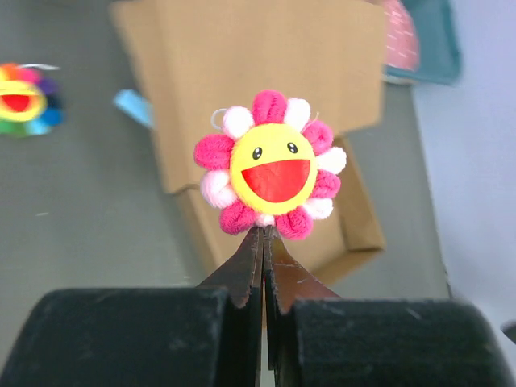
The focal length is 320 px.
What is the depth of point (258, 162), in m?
0.132
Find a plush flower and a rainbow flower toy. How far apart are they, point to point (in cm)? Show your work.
Plush flower: at (272, 165), depth ≈ 13.3 cm
Rainbow flower toy: at (29, 101), depth ≈ 31.1 cm
Gap in the image plane ≈ 25.1 cm
Depth gap = 31.1 − 13.3 = 17.8 cm
Straight-line distance = √(gap in the image plane² + depth gap²) = √(25.1² + 17.8²) = 30.8 cm
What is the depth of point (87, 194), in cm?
34.2
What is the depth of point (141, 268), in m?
0.360
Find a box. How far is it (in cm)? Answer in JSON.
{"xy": [203, 56], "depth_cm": 30.3}
